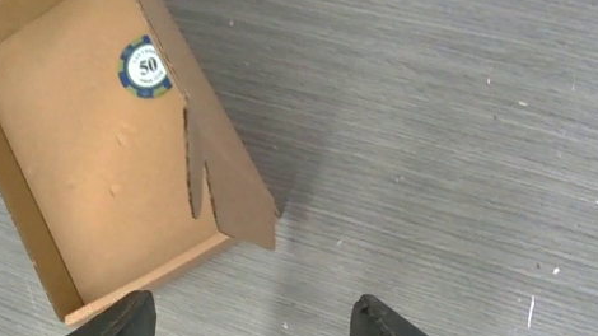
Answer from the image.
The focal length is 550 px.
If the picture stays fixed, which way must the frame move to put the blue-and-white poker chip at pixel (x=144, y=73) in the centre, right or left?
left

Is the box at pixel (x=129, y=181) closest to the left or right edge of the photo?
left

